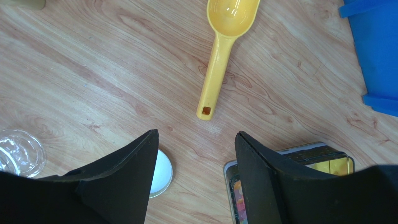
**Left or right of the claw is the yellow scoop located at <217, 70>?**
right

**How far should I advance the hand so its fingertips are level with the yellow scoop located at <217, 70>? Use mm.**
120 mm

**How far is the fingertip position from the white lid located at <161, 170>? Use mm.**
182 mm

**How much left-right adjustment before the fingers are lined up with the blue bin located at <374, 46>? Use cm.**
23 cm to the right

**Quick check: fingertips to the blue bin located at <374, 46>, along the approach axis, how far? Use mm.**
151 mm

